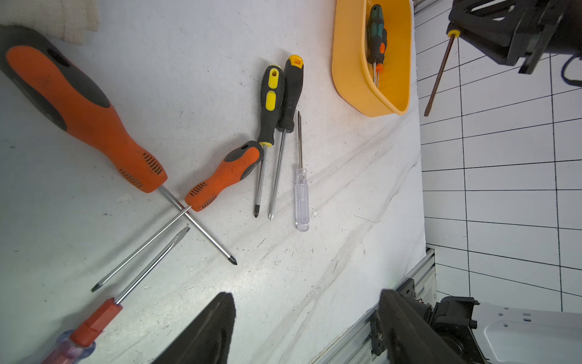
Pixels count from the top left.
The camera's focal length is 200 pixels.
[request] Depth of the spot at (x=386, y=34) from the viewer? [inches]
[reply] Approximately 15.1 inches.
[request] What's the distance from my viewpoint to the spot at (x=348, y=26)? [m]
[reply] It's about 0.297 meters away.
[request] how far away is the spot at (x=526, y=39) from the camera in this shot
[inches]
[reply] That's 6.9 inches.
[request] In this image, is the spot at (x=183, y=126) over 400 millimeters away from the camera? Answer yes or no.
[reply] no
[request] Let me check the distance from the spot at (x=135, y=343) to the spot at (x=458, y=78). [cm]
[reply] About 81.0 centimeters, straight-line.
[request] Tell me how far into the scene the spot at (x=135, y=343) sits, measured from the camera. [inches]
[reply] Estimated at 6.0 inches.
